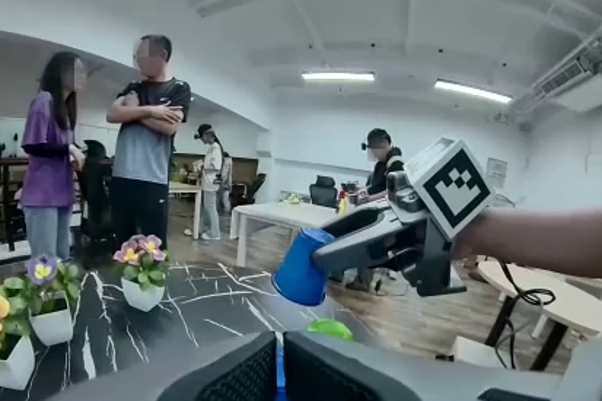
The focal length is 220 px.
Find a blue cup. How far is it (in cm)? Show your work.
Pixel: (298, 280)
Endpoints: (295, 302), (308, 227)
Apparent size = √((308 − 295)² + (302 − 227)²) = 76 px
Real size ≈ 8.4 cm
Distance from the camera = focal length × real size / apparent size = 220 × 8.4 / 76 = 24.3 cm
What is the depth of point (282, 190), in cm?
502.9
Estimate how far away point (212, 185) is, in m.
2.94
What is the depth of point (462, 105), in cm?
335.4
